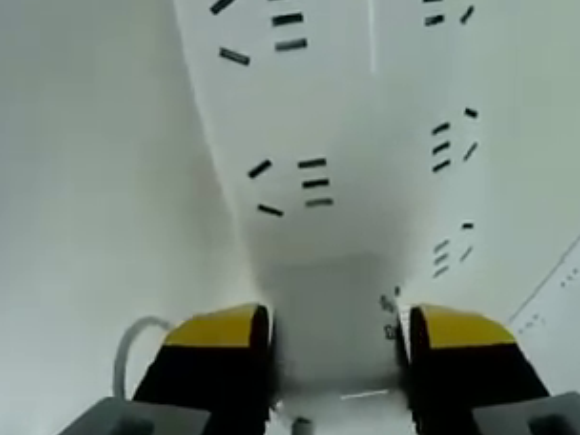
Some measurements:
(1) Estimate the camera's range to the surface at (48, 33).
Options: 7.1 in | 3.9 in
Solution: 3.9 in
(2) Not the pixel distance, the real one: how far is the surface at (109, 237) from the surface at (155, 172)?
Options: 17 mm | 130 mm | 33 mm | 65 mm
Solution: 33 mm
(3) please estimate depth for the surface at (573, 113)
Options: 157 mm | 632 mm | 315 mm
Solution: 157 mm
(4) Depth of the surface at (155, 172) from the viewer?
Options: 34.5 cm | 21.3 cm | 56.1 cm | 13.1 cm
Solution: 13.1 cm
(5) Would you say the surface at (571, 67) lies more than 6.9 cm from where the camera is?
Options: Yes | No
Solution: Yes
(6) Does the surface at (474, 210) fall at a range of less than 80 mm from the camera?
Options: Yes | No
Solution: No
